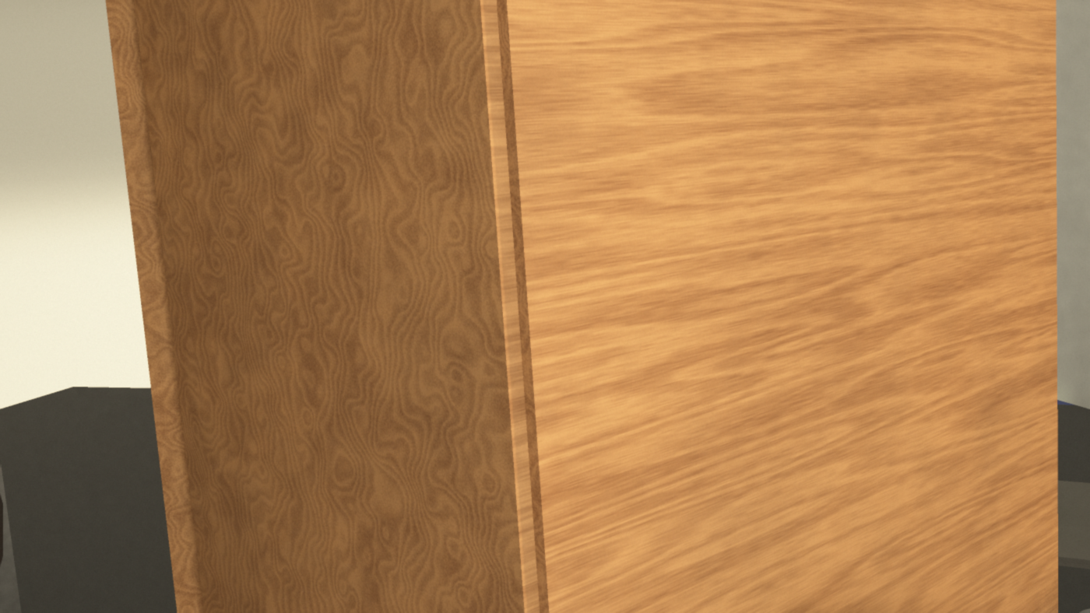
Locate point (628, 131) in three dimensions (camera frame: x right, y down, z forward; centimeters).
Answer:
(2.1, -4.4, 29.5)

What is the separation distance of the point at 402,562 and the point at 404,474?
0.086ft

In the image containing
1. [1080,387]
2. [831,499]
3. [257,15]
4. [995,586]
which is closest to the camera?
[257,15]

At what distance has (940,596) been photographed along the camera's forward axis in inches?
16.49

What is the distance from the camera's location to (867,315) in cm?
37.5

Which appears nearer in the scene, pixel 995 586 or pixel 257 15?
pixel 257 15

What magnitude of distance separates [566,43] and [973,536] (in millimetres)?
262

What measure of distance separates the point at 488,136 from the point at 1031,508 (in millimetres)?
307

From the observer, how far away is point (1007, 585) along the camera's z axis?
45.4 cm

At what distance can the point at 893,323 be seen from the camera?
1.266ft

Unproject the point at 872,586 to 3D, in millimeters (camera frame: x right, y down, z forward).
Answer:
(108, 92, 387)

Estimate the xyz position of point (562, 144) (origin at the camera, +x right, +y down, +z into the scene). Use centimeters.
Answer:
(0.4, -3.9, 28.0)

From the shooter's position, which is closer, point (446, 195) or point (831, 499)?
point (446, 195)

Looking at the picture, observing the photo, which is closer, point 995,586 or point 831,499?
point 831,499

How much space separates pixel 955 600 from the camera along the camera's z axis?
1.399ft

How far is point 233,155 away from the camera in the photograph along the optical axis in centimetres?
35.8

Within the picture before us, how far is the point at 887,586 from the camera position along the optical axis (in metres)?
0.393

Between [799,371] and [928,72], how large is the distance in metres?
0.117

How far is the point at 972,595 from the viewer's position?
0.435 m

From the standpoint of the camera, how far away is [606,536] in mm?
299

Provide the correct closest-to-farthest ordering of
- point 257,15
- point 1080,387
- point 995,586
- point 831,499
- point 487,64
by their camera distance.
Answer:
point 487,64
point 257,15
point 831,499
point 995,586
point 1080,387

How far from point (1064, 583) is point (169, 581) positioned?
7.813ft

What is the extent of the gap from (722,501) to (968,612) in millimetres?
159
